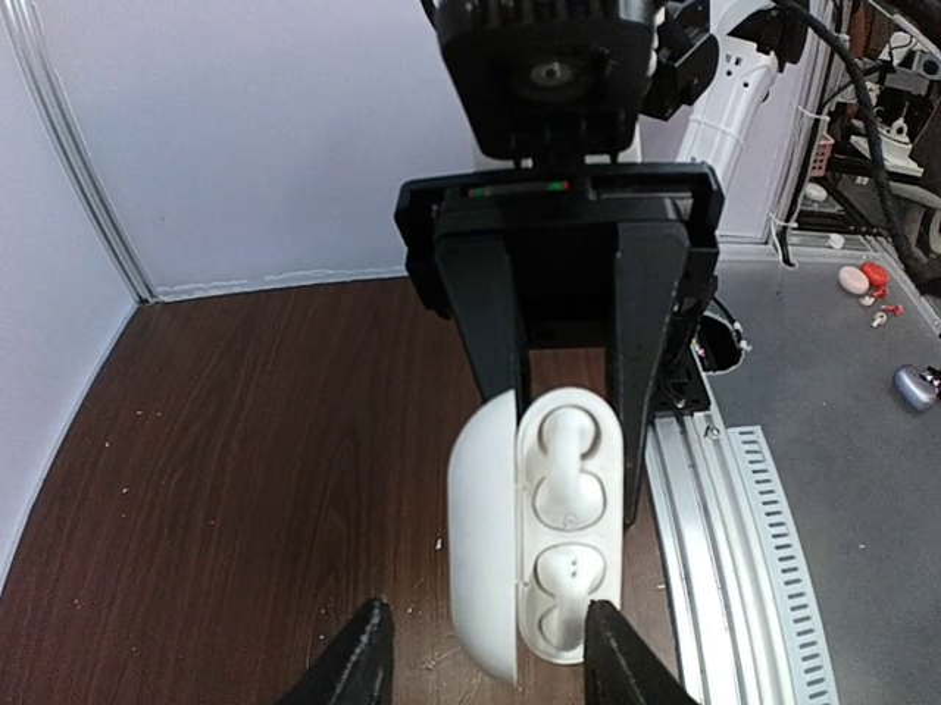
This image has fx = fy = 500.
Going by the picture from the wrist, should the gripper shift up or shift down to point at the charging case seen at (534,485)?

up

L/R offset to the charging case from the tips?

right 0.010 m

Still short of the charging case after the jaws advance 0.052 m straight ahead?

nope

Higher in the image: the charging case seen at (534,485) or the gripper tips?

the charging case seen at (534,485)

